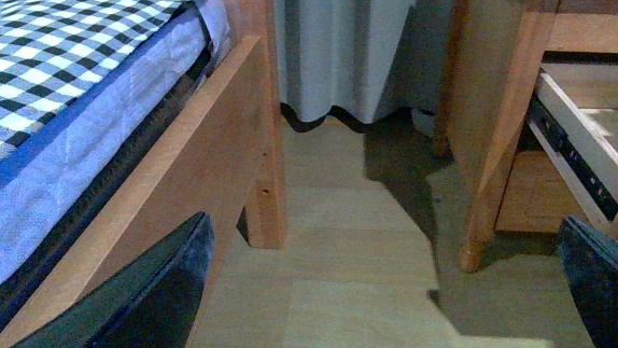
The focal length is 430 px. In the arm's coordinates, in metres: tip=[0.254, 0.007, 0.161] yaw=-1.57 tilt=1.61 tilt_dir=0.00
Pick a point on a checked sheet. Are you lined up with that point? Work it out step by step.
Checked sheet: at (87, 17)
Spot straight below the gripper: below the image
Gap right in the image ~ -0.189 m
Gap up in the image ~ 0.228 m
Image right, in the arm's axes = (cos(yaw), sin(yaw)) = (cos(-1.57), sin(-1.57)) = (0.001, -1.000)
Image up, in the arm's axes = (-sin(yaw), cos(yaw)) = (1.000, 0.001)
Move = gap right * image right + gap up * image up = -0.189 * (0.001, -1.000) + 0.228 * (1.000, 0.001) = (0.228, 0.189) m
New position = tip + move = (0.254, 0.007) + (0.228, 0.189) = (0.482, 0.196) m
Distance to move = sqrt(0.228**2 + 0.189**2) = 0.296 m
Lined up (within 0.02 m)? 0.296 >= 0.02, so no
